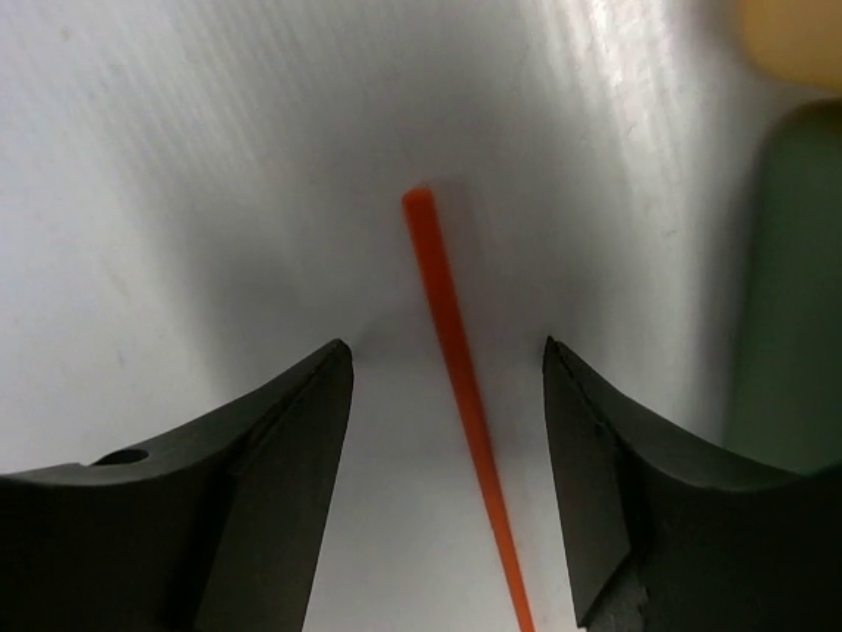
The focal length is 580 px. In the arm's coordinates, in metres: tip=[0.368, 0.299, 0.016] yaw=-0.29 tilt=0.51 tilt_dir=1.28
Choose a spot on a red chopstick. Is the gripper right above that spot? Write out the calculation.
Red chopstick: at (439, 295)
Where the gripper would land: (447, 349)
Error right in the picture ≈ -0.001 m
Error up in the picture ≈ 0.015 m
Picture right, in the arm's axes = (cos(yaw), sin(yaw)) = (cos(-0.29), sin(-0.29)) = (0.958, -0.286)
Picture up, in the arm's axes = (-sin(yaw), cos(yaw)) = (0.286, 0.958)
Move = error right × picture right + error up × picture up = -0.001 × (0.958, -0.286) + 0.015 × (0.286, 0.958) = (0.003, 0.015) m
Goal = tip + move = (0.368, 0.299) + (0.003, 0.015) = (0.371, 0.314) m
Distance to move = √(0.003² + 0.015²) = 0.015 m
Lined up (within 0.02 m)? 0.015 < 0.02, so yes
